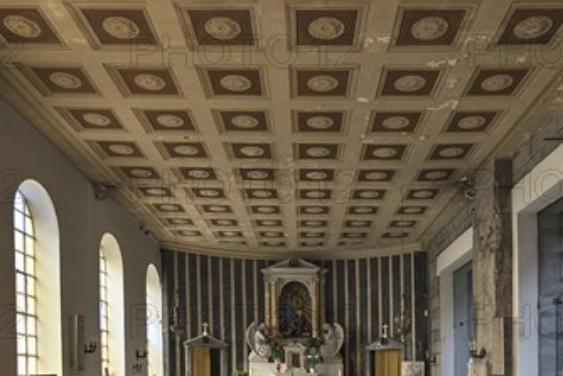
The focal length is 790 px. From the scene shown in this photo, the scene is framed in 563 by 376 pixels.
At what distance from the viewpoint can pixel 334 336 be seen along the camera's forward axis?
19.4 m

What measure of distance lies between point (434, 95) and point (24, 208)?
5.27 m

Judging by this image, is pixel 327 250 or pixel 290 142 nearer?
pixel 290 142

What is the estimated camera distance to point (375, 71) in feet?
24.8

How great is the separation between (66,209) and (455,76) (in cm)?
575

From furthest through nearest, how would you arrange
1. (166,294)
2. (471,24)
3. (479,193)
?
(166,294) > (479,193) > (471,24)

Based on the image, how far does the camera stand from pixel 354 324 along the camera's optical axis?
1976 cm

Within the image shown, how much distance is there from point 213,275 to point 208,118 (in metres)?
11.1

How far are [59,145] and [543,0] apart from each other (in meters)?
6.55

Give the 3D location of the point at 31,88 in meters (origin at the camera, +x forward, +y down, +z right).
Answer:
(8.21, -1.02, -2.57)

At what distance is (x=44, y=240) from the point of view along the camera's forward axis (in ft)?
33.5

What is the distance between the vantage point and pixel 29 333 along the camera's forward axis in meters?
9.70

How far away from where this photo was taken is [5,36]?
6.89m

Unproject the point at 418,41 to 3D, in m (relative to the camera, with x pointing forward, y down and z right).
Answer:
(6.86, -1.26, 1.19)

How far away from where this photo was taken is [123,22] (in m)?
6.55

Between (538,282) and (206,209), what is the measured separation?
674 centimetres

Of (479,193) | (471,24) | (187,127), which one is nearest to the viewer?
(471,24)

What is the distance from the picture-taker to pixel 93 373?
1172 cm

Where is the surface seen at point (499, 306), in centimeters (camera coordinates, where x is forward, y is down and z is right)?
(1009, 153, 283)

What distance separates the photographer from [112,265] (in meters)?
14.1

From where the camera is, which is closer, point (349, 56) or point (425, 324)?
point (349, 56)

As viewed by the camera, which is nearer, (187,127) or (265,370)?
(187,127)

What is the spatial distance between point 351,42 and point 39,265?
543 centimetres
